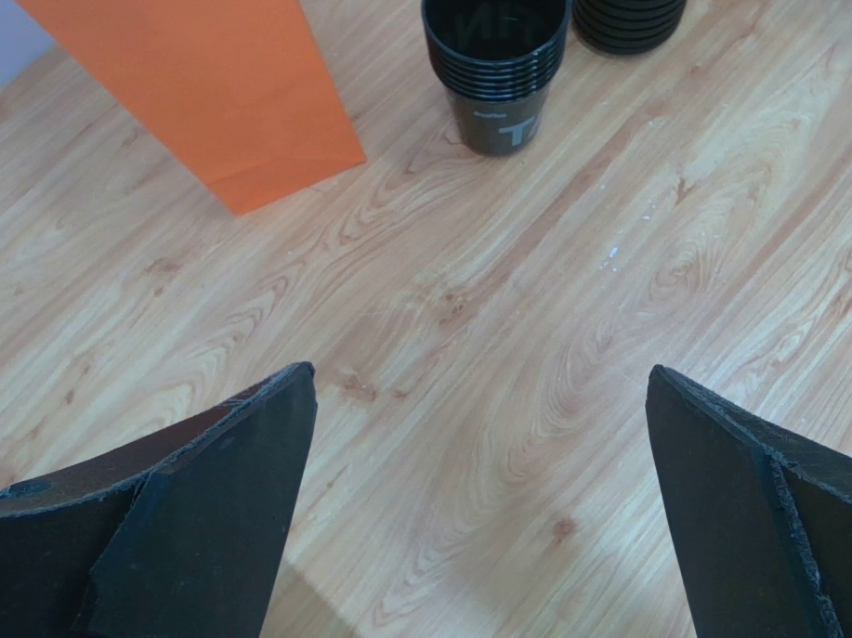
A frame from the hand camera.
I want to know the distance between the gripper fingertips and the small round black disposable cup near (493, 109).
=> 29.1 centimeters
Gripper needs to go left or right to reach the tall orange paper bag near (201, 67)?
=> left
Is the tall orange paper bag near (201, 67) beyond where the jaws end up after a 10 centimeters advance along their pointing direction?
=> yes
